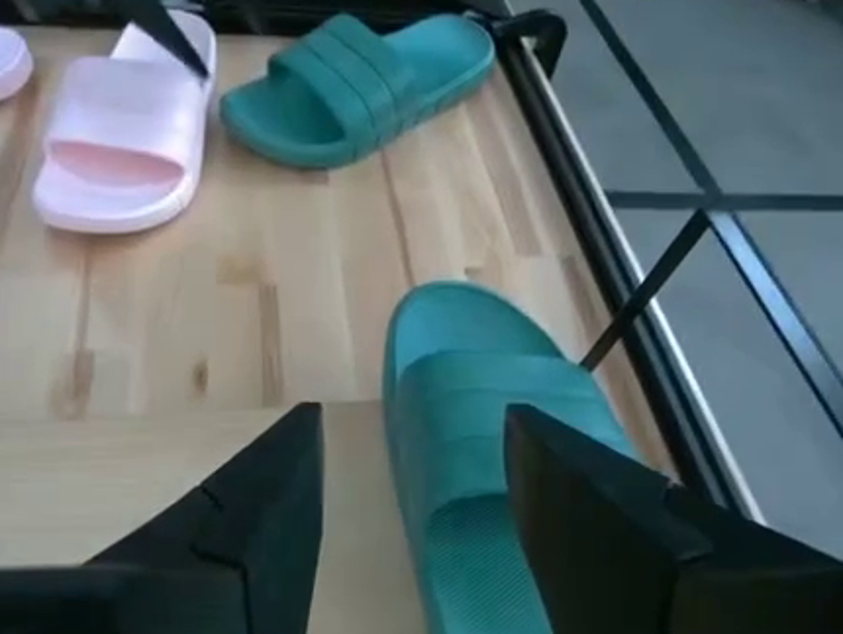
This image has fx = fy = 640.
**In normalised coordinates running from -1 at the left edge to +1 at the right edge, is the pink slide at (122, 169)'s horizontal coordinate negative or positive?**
negative

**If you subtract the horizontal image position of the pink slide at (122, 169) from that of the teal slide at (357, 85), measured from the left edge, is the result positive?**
yes

